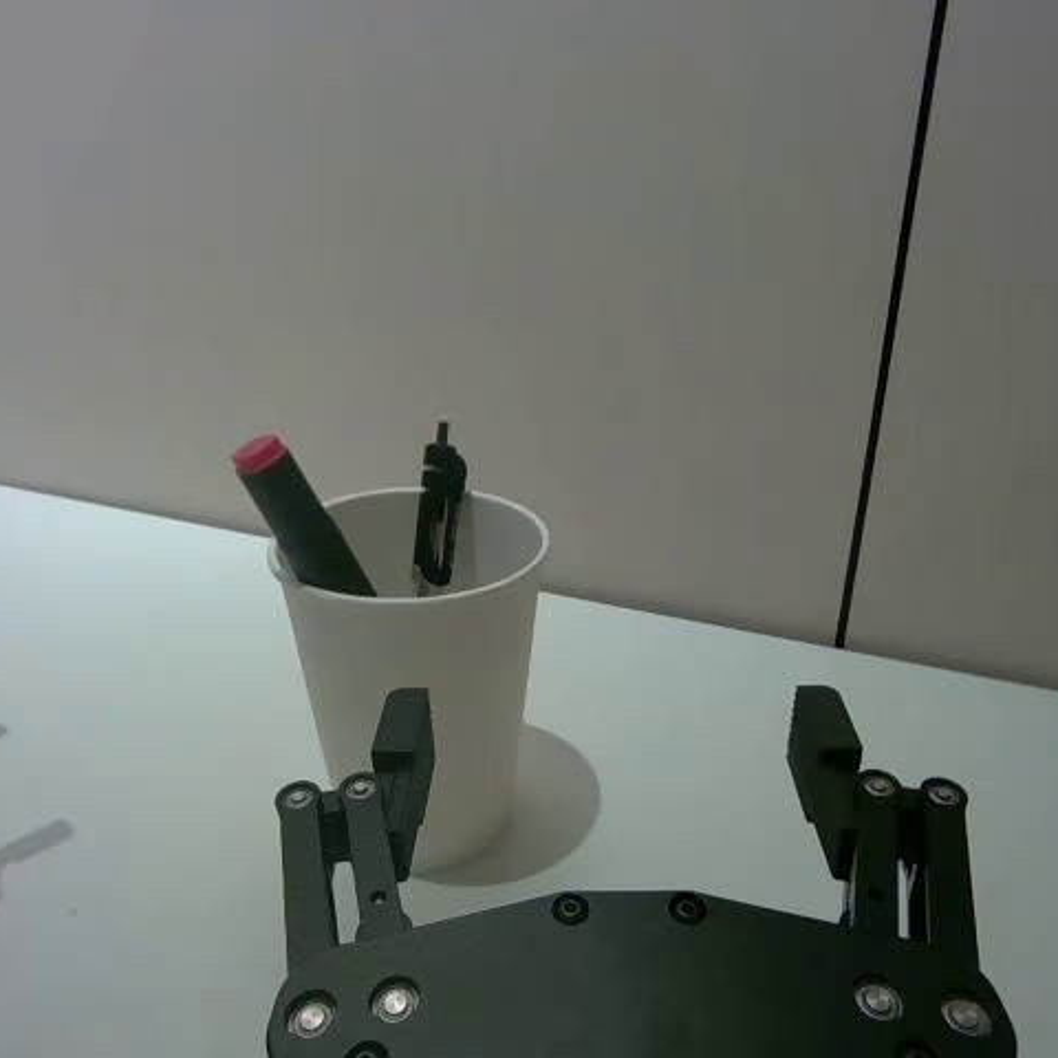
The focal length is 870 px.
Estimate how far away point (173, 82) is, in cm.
45.3
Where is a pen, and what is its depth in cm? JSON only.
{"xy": [311, 541], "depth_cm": 24.1}
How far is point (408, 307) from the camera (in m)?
0.456
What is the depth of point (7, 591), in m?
0.475
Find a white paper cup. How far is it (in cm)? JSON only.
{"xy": [457, 644], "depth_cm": 24.9}
